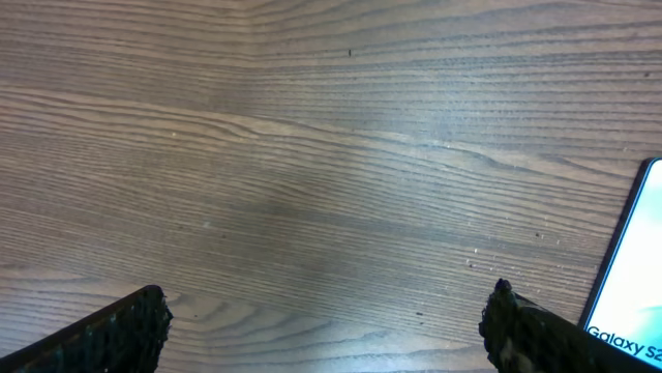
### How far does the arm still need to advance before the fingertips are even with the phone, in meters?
0.120

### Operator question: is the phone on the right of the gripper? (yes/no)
yes

